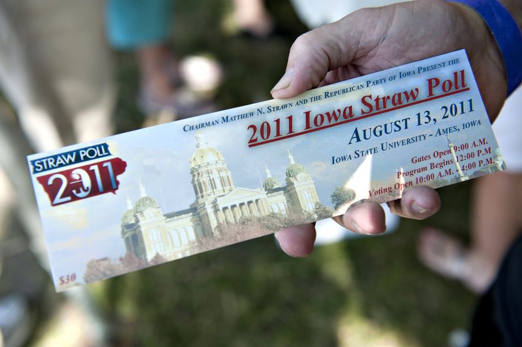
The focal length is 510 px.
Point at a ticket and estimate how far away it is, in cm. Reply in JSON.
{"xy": [260, 168], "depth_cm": 22.4}
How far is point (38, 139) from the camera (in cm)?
31.5
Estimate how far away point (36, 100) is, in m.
0.308
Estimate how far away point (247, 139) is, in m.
0.224
